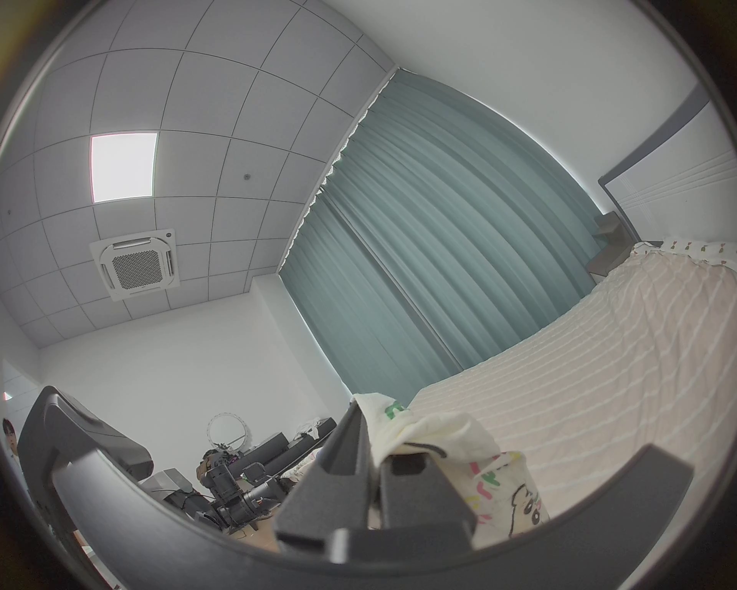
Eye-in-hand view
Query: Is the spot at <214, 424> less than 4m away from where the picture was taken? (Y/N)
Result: Y.
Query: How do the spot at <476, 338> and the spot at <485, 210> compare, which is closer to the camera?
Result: The spot at <485, 210>.
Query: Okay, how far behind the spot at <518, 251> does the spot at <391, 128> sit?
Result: 0.32m.
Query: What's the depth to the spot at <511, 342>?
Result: 1.38m.
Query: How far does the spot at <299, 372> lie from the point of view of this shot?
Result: 2.53m.
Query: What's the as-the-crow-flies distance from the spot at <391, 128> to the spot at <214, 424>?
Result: 3.74m.
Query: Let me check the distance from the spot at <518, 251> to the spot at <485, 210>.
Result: 0.40m.
